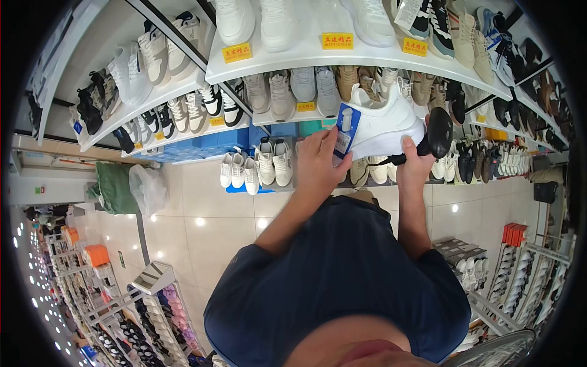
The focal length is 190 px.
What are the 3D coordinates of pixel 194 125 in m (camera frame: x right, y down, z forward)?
(-0.486, -0.295, 0.767)

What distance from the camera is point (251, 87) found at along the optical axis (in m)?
0.67

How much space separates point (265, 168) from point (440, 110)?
891mm

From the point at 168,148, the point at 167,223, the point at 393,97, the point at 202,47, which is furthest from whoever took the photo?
the point at 167,223

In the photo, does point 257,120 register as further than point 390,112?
Yes

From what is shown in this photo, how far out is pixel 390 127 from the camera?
28.5 centimetres

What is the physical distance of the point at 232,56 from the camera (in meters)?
0.36

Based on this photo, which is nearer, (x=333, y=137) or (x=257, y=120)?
(x=333, y=137)

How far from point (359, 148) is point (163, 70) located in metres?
0.58

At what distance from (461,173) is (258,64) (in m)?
1.37

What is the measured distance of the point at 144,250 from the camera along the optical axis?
69.80 inches

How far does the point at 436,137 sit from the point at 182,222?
2.04 meters

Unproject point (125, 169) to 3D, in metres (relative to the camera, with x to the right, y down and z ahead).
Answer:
(-1.833, -0.188, 1.370)

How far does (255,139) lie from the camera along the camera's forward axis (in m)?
1.38

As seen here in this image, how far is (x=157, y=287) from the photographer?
1.50 meters

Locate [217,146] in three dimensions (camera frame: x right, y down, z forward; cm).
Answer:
(-55.2, -28.6, 120.2)

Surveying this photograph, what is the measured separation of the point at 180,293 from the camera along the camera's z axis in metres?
1.69

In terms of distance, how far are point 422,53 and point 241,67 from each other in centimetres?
48.4

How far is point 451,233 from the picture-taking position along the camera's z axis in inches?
55.37

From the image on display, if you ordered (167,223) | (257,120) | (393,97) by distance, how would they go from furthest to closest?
(167,223)
(257,120)
(393,97)

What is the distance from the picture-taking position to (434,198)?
1466 millimetres

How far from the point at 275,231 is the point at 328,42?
0.45 metres

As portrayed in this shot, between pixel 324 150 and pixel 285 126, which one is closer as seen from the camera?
pixel 324 150
